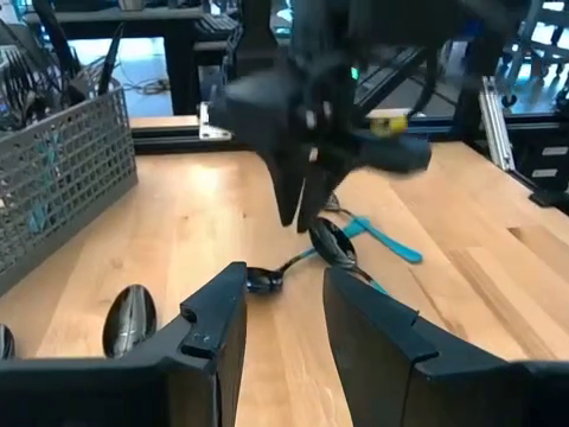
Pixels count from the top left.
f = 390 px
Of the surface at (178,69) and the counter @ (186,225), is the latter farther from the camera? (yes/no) No
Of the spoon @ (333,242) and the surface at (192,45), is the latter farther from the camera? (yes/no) Yes
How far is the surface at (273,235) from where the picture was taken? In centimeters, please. It's roughly 42.3 centimeters from the lens.
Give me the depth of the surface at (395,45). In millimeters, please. Roughly 220 millimeters from the viewpoint.
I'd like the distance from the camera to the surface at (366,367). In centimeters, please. Depth: 7.6 centimeters.
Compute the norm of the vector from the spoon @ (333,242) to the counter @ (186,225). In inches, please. Approximately 6.6 inches.
